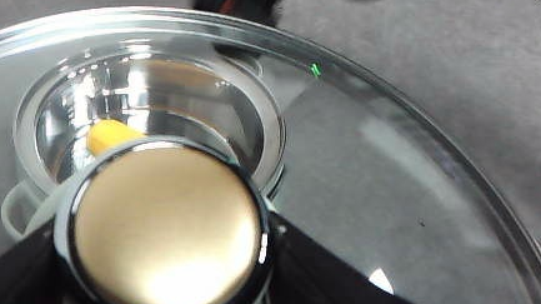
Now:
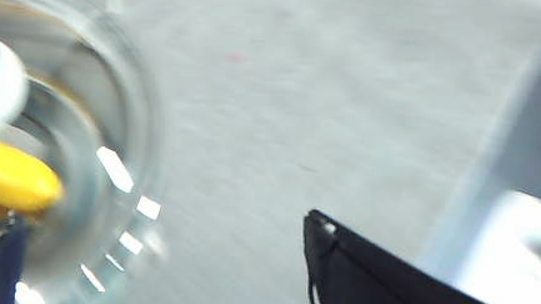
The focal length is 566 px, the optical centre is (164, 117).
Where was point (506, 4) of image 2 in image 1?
out of view
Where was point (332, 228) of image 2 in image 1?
on the gripper
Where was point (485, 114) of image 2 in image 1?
out of view
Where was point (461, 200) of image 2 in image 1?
out of view
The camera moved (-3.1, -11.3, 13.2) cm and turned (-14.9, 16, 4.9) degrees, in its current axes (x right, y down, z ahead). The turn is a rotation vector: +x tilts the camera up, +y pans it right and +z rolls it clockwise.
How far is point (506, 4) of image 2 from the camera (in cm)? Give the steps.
In image 1: out of view, so can't triangulate
Depth ≈ 69.5 cm
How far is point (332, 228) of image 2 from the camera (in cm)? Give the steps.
In image 1: it moves with the camera, so can't triangulate
Depth ≈ 11.9 cm
